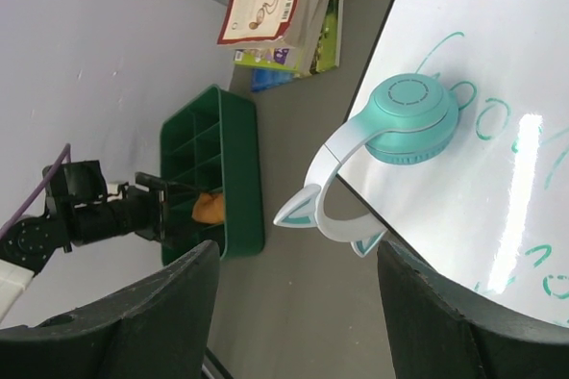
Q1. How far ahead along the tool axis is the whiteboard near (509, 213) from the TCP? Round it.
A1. 11 centimetres

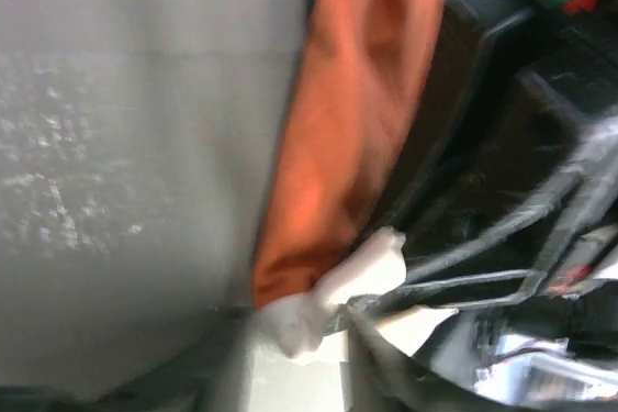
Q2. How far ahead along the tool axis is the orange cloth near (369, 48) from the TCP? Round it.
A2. 8 centimetres

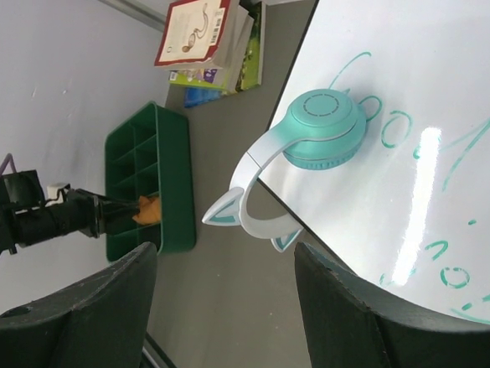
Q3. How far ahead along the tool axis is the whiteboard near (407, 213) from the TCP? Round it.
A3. 12 centimetres

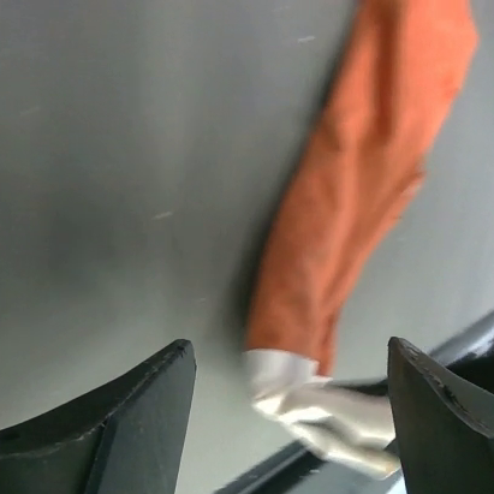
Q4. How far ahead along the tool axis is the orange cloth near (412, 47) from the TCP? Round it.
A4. 14 centimetres

